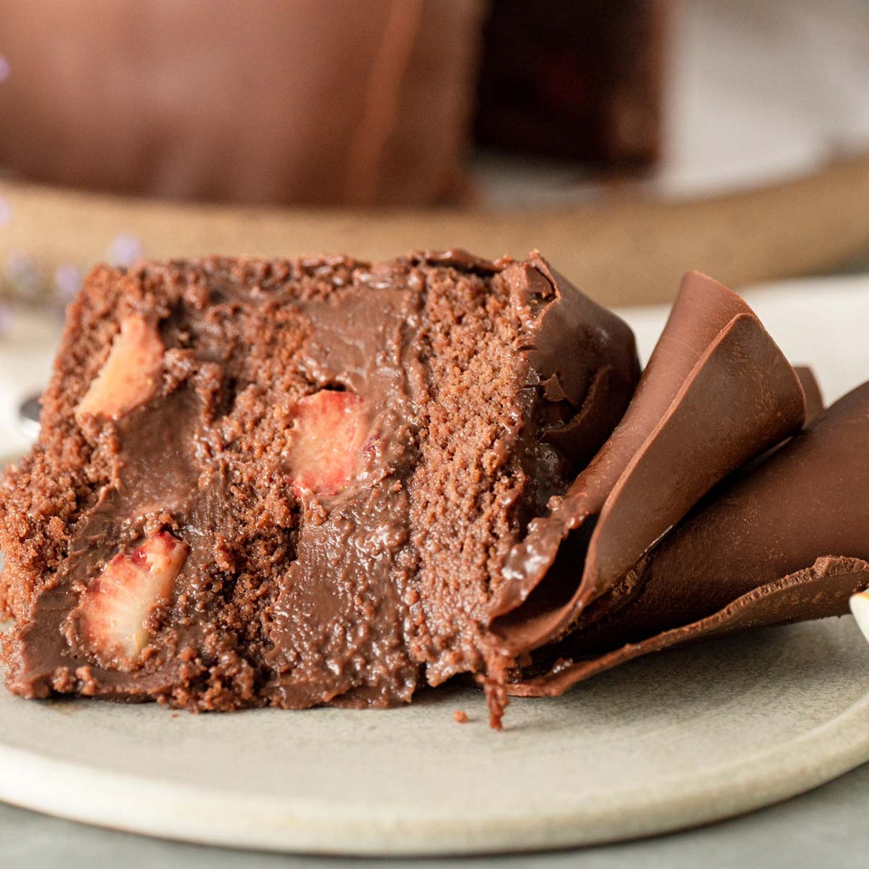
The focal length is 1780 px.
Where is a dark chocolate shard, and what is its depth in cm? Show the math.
Position in the image: (653, 462)
Endpoints: (504, 647), (762, 327)
Size in the image = √((762 − 504)² + (647 − 327)²) = 411 px
Physical size ≈ 7.2 cm
Distance = focal length × physical size ÷ size in the image = 1780 × 7.2 ÷ 411 = 31.2 cm
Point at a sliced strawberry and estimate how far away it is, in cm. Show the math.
Position in the image: (128, 601)
Endpoints: (93, 653), (170, 535)
Size in the image = √((170 − 93)² + (653 − 535)²) = 141 px
Physical size ≈ 2.5 cm
Distance = focal length × physical size ÷ size in the image = 1780 × 2.5 ÷ 141 = 31.6 cm
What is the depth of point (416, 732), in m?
0.300
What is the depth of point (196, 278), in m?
0.358
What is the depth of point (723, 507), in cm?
31.9
